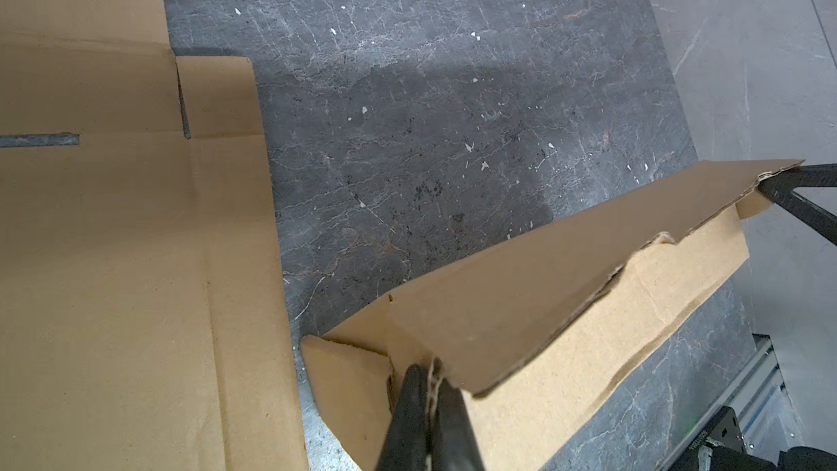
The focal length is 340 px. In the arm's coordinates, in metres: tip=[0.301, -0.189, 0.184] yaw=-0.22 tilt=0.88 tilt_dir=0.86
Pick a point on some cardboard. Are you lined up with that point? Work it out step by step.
Cardboard: pixel (118, 387)
Spot straight below the gripper: (427, 389)
Offset right in the image ≈ -0.095 m
Offset up in the image ≈ -0.020 m
Image right, in the arm's axes = (cos(yaw), sin(yaw)) = (cos(-0.22), sin(-0.22)) = (0.976, -0.218)
Image up, in the arm's axes = (-sin(yaw), cos(yaw)) = (0.218, 0.976)
Move = offset right × image right + offset up × image up = -0.095 × (0.976, -0.218) + (-0.020) × (0.218, 0.976) = (-0.097, 0.001) m
Target = tip + move = (0.301, -0.189) + (-0.097, 0.001) = (0.204, -0.188) m
Length of the move = √((-0.097)² + 0.001²) = 0.097 m
Lined up (within 0.02 m)? 0.097 ≥ 0.02, so no
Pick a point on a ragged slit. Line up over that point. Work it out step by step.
Ragged slit: pixel (57, 139)
Spot straight below the gripper: (427, 389)
Offset right in the image ≈ -0.144 m
Offset up in the image ≈ 0.105 m
Image right, in the arm's axes = (cos(yaw), sin(yaw)) = (cos(-0.22), sin(-0.22)) = (0.976, -0.218)
Image up, in the arm's axes = (-sin(yaw), cos(yaw)) = (0.218, 0.976)
Move = offset right × image right + offset up × image up = -0.144 × (0.976, -0.218) + 0.105 × (0.218, 0.976) = (-0.118, 0.134) m
Target = tip + move = (0.301, -0.189) + (-0.118, 0.134) = (0.183, -0.055) m
Length of the move = √((-0.118)² + 0.134²) = 0.179 m
Already lined up (within 0.02 m)? 0.179 ≥ 0.02, so no
